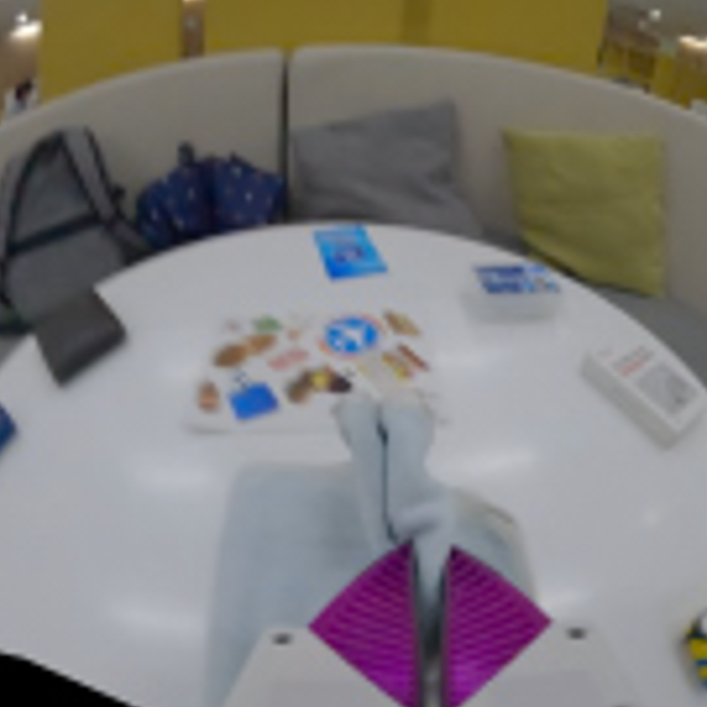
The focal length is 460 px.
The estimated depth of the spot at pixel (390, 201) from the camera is 39.4 inches.
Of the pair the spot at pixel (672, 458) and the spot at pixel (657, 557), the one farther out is the spot at pixel (672, 458).
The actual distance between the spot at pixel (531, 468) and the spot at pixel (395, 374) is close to 5.7 inches.
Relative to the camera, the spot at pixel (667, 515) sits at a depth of 11.0 inches.
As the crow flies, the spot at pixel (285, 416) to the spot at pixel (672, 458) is 13.2 inches.
